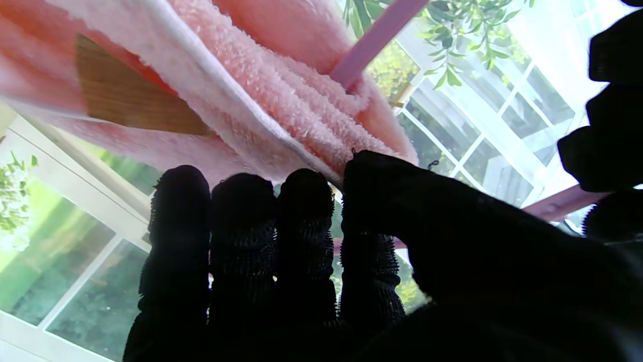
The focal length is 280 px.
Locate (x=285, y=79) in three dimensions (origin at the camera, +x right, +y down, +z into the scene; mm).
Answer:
(-9, -38, 101)

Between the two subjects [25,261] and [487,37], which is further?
[487,37]

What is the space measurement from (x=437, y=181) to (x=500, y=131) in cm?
65.5

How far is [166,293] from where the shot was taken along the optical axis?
0.274 feet

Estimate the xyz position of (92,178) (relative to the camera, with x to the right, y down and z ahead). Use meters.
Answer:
(-0.367, -0.007, 0.457)

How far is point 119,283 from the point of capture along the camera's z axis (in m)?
0.493

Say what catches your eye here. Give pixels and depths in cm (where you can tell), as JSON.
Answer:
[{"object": "towel", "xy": [281, 100], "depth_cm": 10.0}, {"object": "bar", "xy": [372, 42]}]

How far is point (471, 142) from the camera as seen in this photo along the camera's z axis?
0.584 metres

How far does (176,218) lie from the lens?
0.087 m

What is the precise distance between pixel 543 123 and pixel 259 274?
0.767m

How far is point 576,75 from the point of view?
628 millimetres

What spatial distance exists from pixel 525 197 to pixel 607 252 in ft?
2.348

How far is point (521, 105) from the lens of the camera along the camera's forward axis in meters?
0.596

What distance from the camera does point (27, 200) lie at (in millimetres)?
434

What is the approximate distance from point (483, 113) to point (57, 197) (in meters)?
0.815

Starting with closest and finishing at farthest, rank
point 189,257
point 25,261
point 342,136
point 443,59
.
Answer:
1. point 189,257
2. point 342,136
3. point 25,261
4. point 443,59

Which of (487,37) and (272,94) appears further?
(487,37)

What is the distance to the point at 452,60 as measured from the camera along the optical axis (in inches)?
21.95
